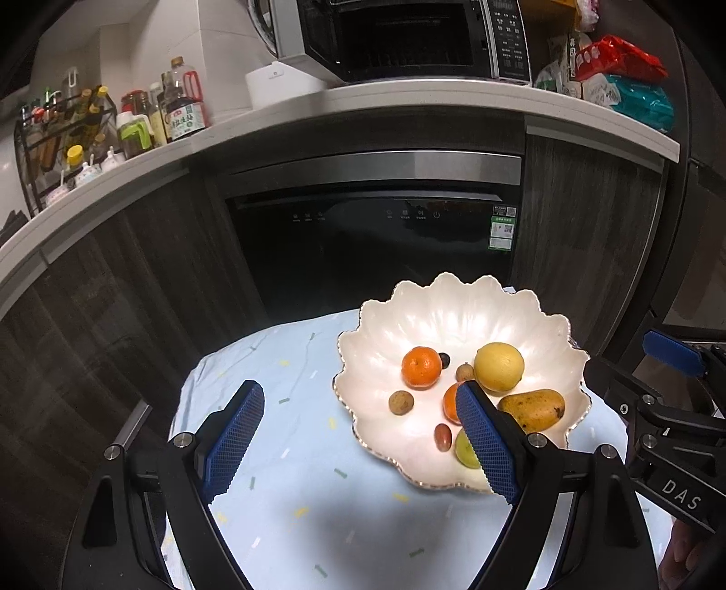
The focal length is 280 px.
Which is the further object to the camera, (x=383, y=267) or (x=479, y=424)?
(x=383, y=267)

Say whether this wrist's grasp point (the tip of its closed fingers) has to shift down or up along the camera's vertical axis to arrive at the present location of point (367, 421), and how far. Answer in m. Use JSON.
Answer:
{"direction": "down", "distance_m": 0.073}

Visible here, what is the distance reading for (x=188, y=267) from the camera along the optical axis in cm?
50.8

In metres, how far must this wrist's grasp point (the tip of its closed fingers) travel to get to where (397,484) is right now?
0.180

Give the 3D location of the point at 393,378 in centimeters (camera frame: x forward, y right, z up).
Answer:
(32.8, 4.0, -8.3)

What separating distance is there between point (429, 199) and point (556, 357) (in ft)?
1.032

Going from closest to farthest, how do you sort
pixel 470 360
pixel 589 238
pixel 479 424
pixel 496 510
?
pixel 479 424 → pixel 496 510 → pixel 470 360 → pixel 589 238

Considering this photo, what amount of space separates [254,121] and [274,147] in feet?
0.217

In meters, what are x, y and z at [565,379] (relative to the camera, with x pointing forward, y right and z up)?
(0.243, 0.230, -0.079)

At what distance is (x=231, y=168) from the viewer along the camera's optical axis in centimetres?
47.7

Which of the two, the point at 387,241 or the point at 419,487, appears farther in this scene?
the point at 387,241

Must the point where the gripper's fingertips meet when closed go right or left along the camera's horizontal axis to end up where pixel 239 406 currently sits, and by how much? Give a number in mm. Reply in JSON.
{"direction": "left", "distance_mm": 42}

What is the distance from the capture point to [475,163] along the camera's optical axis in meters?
0.367

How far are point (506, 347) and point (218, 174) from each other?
609 millimetres

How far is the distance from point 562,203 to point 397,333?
36.2cm

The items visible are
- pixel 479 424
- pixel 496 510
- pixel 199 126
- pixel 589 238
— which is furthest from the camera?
pixel 199 126

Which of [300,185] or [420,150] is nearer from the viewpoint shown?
[420,150]

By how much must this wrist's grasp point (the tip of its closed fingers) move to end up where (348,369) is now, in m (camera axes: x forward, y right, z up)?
(0.159, -0.012, -0.029)

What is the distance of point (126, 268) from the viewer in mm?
358

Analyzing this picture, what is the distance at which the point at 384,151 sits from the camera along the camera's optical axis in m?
0.397

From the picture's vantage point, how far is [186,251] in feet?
1.630

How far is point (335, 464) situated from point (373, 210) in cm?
40.4

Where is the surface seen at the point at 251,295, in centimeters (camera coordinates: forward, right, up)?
(69.9, -28.7, 3.7)

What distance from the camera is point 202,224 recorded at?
0.529 meters

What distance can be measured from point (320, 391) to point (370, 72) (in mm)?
655

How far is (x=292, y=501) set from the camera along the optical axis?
22.8 cm

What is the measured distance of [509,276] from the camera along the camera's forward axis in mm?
478
